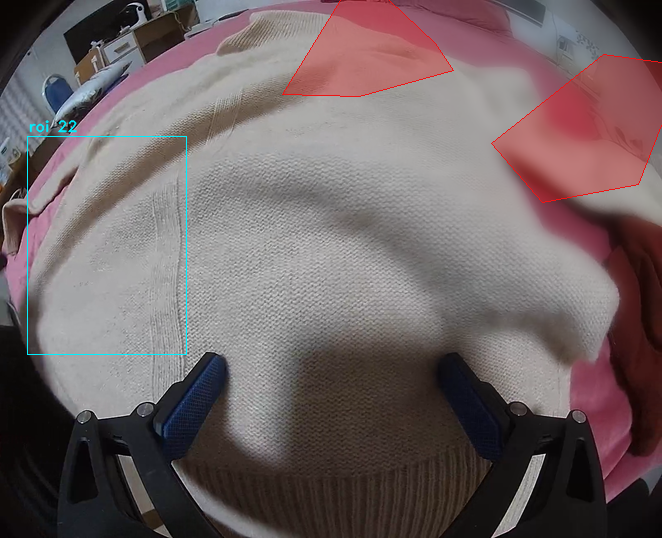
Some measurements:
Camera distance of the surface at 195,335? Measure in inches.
The surface at 195,335 sits about 4.7 in away.

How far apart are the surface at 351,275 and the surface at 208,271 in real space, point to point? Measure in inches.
My estimate is 3.0 in.

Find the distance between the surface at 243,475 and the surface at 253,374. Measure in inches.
Estimated: 2.0 in.

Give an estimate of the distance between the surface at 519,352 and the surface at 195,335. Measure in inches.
~6.4 in

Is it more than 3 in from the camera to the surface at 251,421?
Yes

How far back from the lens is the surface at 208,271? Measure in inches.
It's 4.9 in away.

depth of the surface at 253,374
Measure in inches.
It's 4.2 in away.

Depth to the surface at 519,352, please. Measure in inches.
Estimated at 3.7 in.

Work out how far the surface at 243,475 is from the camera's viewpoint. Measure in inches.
I'd say 3.4 in.

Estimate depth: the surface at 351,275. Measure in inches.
Depth: 4.5 in.

